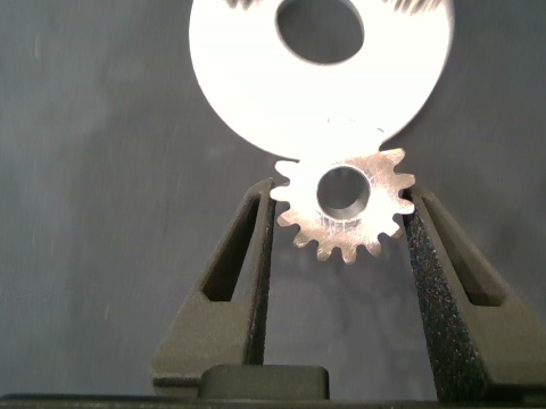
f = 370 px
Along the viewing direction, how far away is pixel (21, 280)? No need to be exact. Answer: 21 cm
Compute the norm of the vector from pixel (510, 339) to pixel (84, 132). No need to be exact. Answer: 21 cm
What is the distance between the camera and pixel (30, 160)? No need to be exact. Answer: 21 cm
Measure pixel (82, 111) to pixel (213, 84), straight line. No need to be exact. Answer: 7 cm
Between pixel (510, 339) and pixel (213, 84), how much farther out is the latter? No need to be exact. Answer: 13 cm
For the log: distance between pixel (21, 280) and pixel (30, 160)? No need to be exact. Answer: 6 cm
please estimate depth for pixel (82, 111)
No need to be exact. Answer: 21 cm
